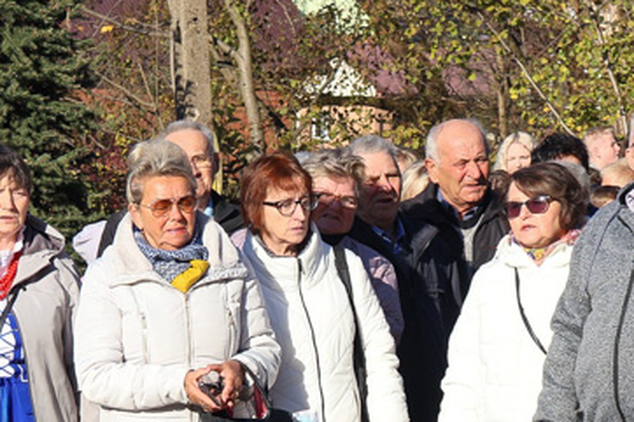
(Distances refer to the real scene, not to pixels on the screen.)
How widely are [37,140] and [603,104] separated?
7.68 metres

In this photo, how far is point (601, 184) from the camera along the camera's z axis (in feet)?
28.8

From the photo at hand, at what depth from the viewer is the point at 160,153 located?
19.4 ft

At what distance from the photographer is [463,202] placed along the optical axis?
7843 mm

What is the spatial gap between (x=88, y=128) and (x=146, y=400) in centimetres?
915

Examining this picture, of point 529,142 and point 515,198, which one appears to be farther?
point 529,142

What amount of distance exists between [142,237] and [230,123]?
12.8 metres

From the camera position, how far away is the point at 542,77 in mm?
19852

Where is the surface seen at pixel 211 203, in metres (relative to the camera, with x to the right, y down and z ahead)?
(-0.46, -0.03, 7.45)

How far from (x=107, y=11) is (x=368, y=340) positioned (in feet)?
47.3

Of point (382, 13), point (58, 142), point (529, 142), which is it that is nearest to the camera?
point (529, 142)

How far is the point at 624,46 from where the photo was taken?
63.8ft

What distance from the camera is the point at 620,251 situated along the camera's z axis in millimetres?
5570

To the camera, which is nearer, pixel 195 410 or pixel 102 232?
pixel 195 410

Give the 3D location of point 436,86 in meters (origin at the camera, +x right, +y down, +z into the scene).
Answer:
(1.47, -1.53, 21.34)

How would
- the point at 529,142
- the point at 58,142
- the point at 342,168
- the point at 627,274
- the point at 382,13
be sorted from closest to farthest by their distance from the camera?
the point at 627,274, the point at 342,168, the point at 529,142, the point at 58,142, the point at 382,13

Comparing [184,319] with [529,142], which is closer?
[184,319]

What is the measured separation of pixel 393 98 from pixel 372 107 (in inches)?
29.9

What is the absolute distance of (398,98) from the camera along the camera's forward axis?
21.4m

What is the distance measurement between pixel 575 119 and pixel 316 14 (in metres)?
3.22

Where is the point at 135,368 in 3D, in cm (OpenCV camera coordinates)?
(-60, 52, 561)

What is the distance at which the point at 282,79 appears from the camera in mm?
19870

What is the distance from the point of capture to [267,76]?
19.7 meters
